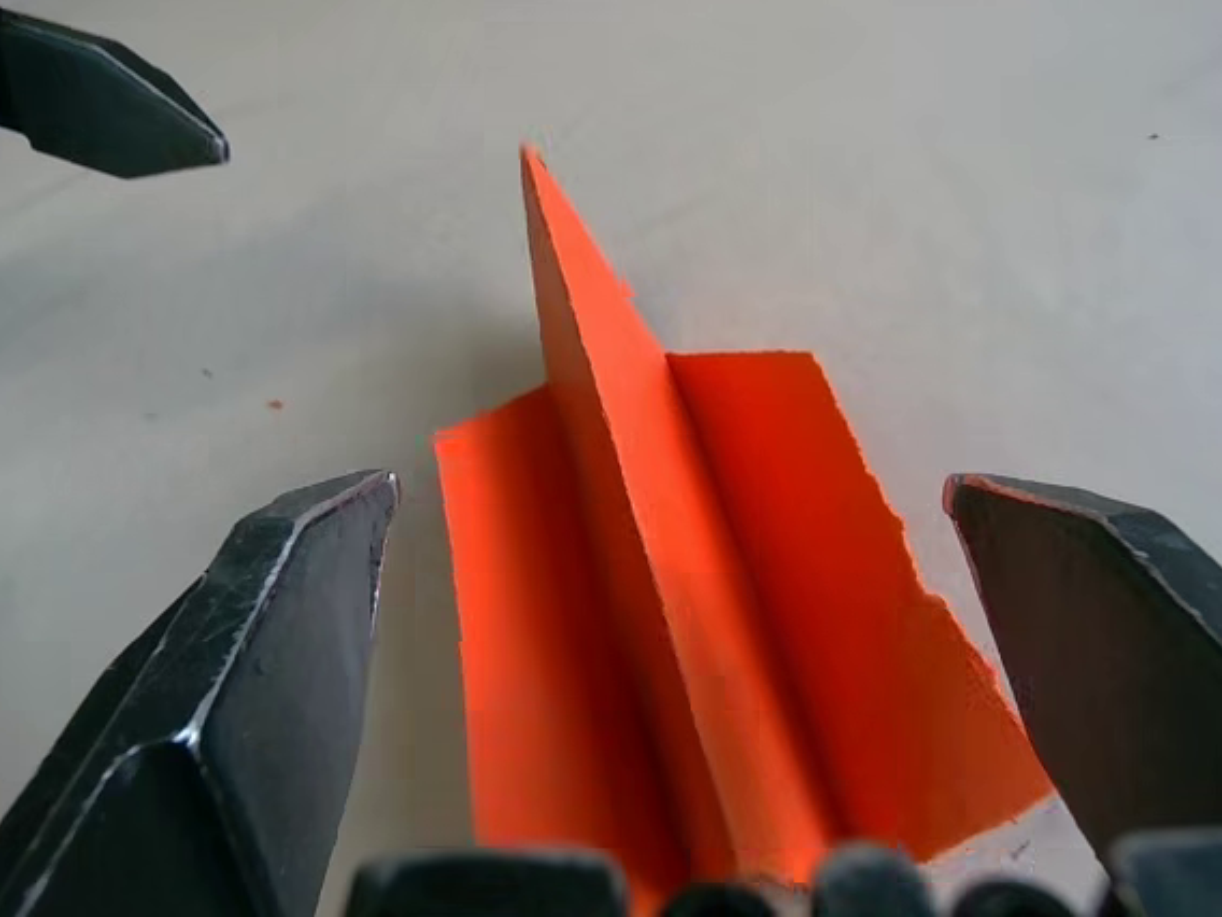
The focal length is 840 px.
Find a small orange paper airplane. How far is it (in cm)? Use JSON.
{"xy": [719, 681], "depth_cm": 11.0}
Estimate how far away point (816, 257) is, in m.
0.201
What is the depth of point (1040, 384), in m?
0.165
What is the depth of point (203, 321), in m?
0.239
